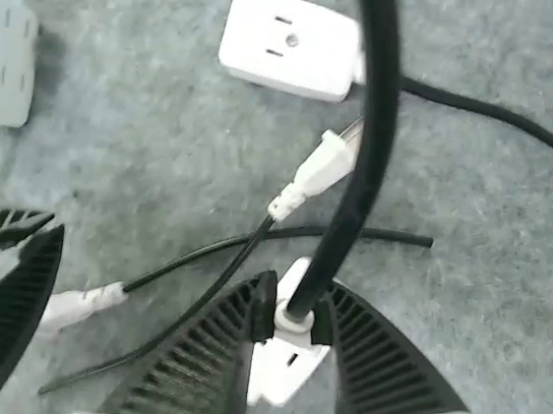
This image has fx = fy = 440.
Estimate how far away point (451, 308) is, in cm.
17.6
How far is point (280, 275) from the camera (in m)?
0.182
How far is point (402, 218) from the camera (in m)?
0.178
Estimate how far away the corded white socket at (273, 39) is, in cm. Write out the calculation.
Real size ≈ 4.9 cm
Edges: (226, 26), (356, 64)
Size in the image = √((356 − 226)² + (64 − 26)²) = 135 px
Distance = focal length × real size / size in the image = 440 × 4.9 / 135 = 16.0 cm
